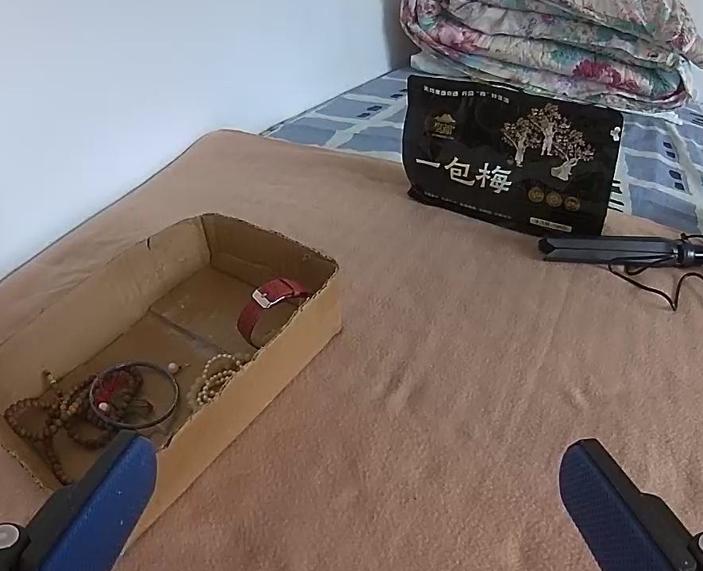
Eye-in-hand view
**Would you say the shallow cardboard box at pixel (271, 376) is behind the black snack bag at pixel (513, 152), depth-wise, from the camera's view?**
no

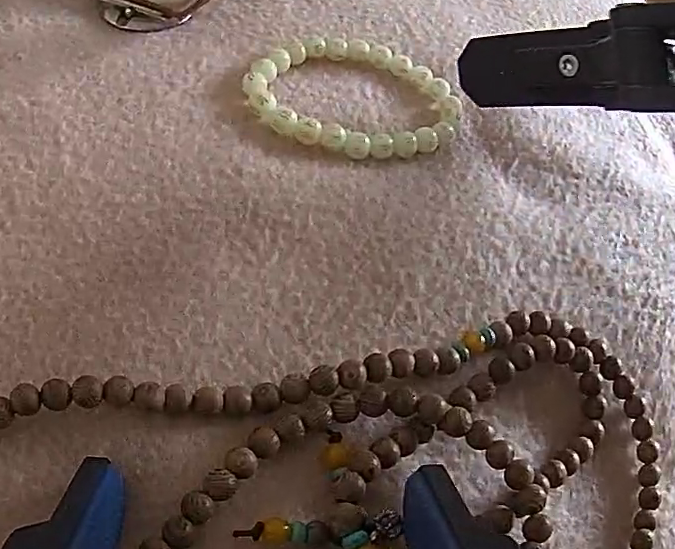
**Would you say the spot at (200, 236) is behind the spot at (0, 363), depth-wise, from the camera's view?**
yes

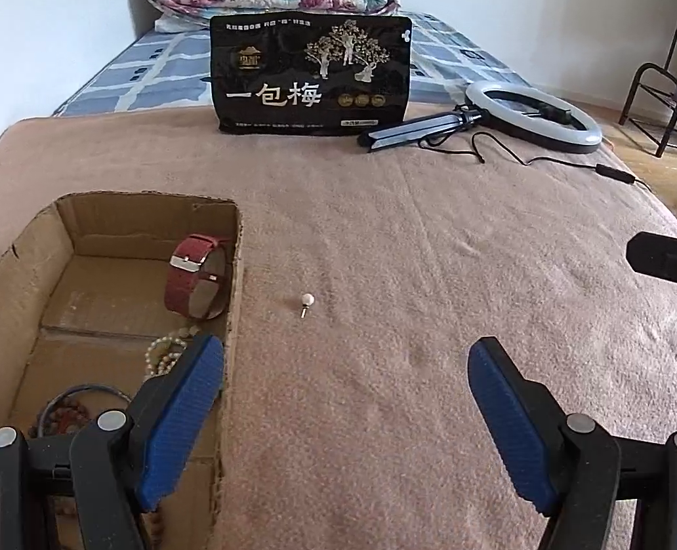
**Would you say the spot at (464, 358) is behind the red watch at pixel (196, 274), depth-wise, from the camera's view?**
yes

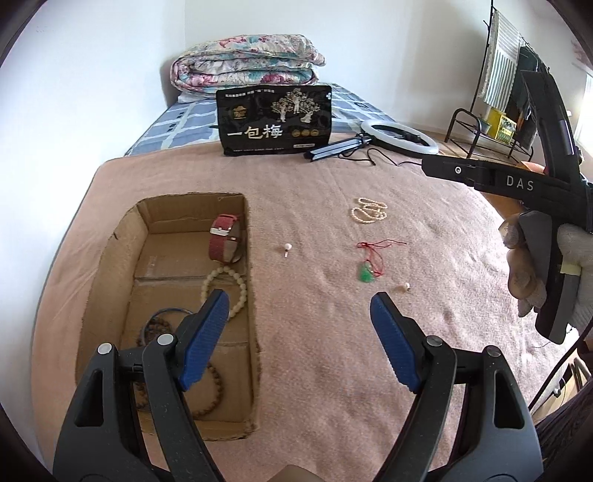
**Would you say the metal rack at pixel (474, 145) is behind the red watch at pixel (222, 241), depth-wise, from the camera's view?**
yes

